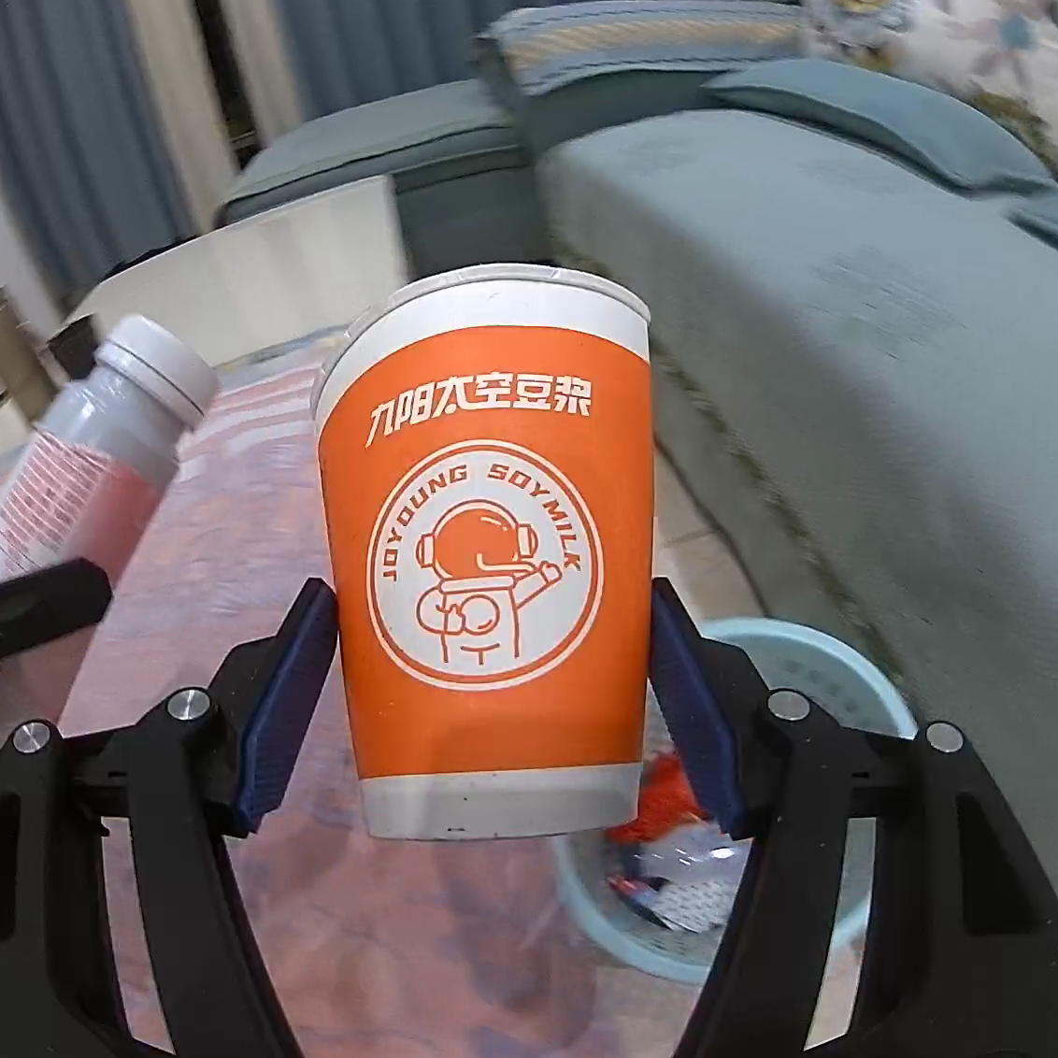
Suppose a robot labels objects in order along a horizontal pass, and the bottle at x=96, y=470 gets an earlier label than the orange cup. Did it start at the left or right?
Answer: left
From the camera, which is not to the left of the other, the orange cup or the bottle at x=96, y=470?
Answer: the orange cup
